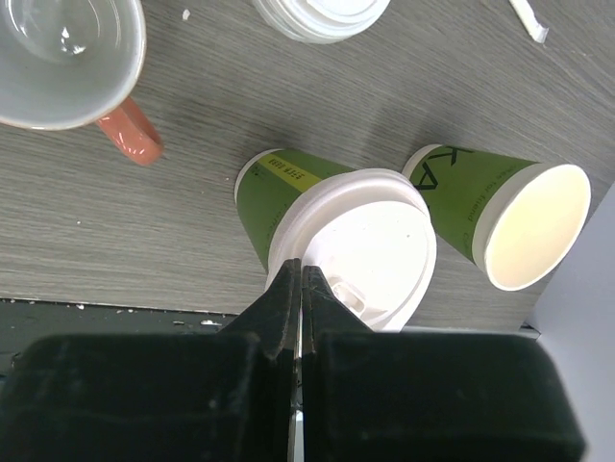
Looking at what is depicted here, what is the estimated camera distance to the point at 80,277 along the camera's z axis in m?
0.24

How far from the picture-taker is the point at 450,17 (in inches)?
10.58

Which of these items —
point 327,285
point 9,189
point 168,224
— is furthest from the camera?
point 168,224

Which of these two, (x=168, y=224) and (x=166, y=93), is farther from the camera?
(x=168, y=224)

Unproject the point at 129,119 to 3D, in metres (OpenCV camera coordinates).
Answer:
(-0.073, -0.045, 0.151)

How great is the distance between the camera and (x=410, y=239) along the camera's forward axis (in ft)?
0.56

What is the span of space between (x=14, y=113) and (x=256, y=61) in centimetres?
13.9

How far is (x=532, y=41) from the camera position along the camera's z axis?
1.017 ft

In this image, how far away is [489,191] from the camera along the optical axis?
0.23m

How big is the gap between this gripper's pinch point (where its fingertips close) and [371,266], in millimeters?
36

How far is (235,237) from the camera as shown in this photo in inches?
10.80

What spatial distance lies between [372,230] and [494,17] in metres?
0.24

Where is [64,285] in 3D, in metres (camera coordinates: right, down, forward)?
(-0.156, 0.035, 0.238)

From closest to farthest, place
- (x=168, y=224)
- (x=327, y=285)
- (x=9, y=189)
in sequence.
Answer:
1. (x=327, y=285)
2. (x=9, y=189)
3. (x=168, y=224)

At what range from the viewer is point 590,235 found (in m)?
0.49

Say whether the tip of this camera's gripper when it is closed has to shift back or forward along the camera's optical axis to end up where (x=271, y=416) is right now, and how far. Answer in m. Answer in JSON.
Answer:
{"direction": "back", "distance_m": 0.091}

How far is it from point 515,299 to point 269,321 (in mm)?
485

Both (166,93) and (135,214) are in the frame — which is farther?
(135,214)

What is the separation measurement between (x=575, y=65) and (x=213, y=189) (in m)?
0.34

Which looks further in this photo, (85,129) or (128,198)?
(128,198)

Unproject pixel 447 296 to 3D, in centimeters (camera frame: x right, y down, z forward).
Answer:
(15.3, 7.4, 41.6)

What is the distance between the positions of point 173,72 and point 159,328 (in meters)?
0.18

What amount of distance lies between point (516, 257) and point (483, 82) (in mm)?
155

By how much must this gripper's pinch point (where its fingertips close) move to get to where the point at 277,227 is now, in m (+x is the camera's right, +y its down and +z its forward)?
(-0.012, -0.019, 0.024)

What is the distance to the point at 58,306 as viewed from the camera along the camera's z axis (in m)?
0.24

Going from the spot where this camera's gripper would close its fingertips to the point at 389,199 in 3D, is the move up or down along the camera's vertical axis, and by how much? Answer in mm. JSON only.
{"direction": "up", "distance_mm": 31}

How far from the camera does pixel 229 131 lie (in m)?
0.24
